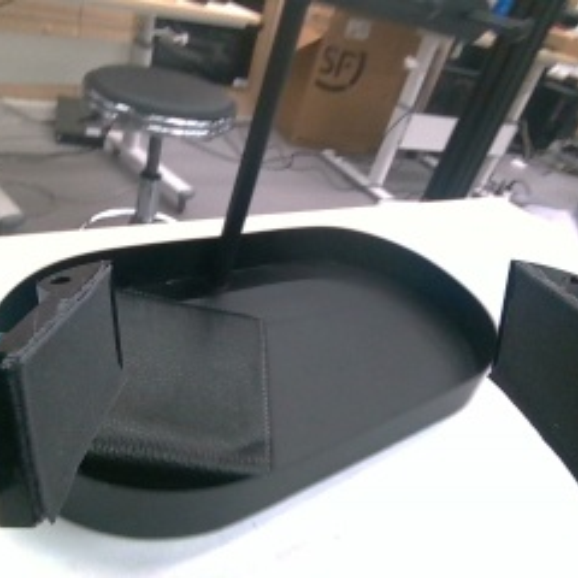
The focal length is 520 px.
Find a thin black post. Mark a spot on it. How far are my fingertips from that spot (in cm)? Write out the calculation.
Where the fingertips would meet: at (307, 323), depth ≈ 11.4 cm
Thin black post: at (511, 54), depth ≈ 118.9 cm
Ahead = object depth - fingertip depth = 118.9 - 11.4 = 107.5 cm
Right of the fingertips ≈ 56.0 cm
Down from the fingertips ≈ -54.6 cm
Distance = sqrt(ahead^2 + right^2 + down^2) = sqrt(107.5^2 + 56.0^2 + (-54.6)^2) = 132.9 cm
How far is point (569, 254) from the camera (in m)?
0.55
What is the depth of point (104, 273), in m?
0.10
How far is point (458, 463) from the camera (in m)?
0.27
